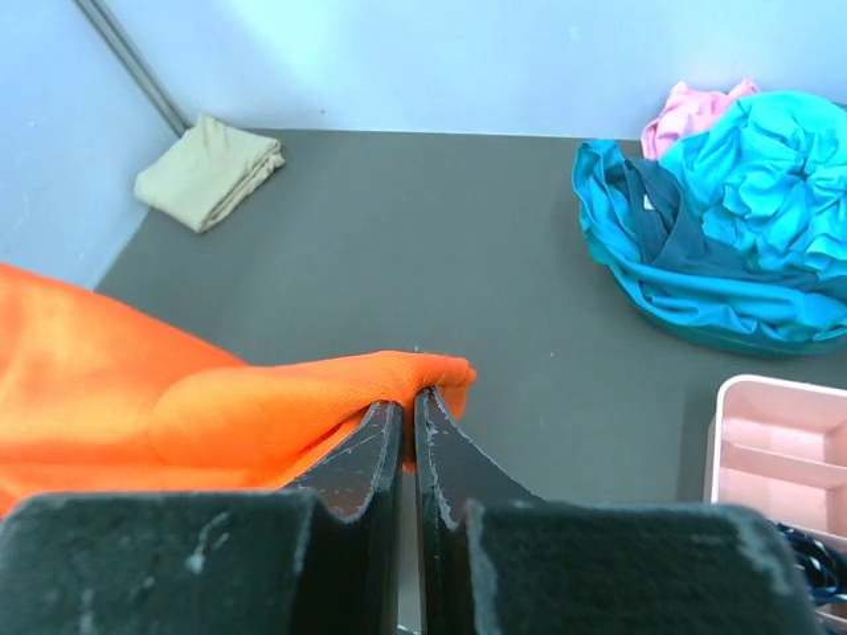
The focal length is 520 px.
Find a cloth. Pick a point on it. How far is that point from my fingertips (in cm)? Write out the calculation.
Where the fingertips would meet: at (410, 392), depth ≈ 14.9 cm
Cloth: at (219, 162), depth ≈ 93.0 cm
Ahead = object depth − fingertip depth = 93.0 − 14.9 = 78.1 cm
Right of the fingertips ≈ -36.5 cm
Down from the fingertips ≈ -30.9 cm
Distance = √(ahead² + right² + down²) = √(78.1² + (-36.5)² + (-30.9)²) = 91.6 cm
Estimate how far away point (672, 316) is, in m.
0.513
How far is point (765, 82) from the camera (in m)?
0.638
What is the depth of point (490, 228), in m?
0.740
